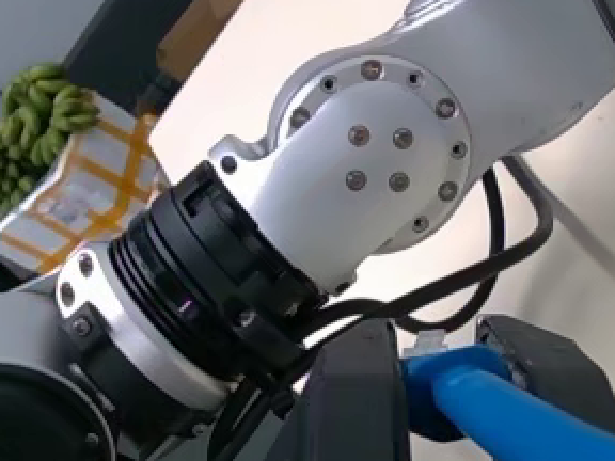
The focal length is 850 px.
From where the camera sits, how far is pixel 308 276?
0.796ft

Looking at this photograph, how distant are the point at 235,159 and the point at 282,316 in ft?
0.155

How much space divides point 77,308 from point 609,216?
186mm

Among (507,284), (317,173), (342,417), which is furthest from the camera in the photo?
(507,284)

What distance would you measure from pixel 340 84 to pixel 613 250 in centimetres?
12.4

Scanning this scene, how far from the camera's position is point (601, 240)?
0.298 metres

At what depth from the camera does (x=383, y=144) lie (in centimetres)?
23.2

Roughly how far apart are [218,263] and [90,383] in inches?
2.04

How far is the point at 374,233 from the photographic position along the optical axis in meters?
0.243

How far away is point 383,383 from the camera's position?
7.7 cm

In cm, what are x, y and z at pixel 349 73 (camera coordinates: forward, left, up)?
(23.2, -1.2, 4.3)

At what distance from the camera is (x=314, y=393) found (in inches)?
3.01

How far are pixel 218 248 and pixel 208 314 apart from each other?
0.019 meters

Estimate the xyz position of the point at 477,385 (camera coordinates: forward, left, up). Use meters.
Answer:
(0.071, -0.015, -0.013)

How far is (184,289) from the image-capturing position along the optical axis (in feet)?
0.782

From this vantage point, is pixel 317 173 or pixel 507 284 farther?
pixel 507 284

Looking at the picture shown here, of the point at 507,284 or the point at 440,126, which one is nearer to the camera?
the point at 440,126

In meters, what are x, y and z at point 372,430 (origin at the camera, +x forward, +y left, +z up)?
(0.070, -0.006, -0.017)

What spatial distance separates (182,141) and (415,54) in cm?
56.7

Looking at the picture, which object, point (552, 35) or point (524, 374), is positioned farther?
point (552, 35)

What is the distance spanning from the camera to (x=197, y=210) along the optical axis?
9.53 inches

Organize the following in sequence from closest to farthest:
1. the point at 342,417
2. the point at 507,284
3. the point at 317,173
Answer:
the point at 342,417, the point at 317,173, the point at 507,284

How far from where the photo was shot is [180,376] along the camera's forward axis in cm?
24.3
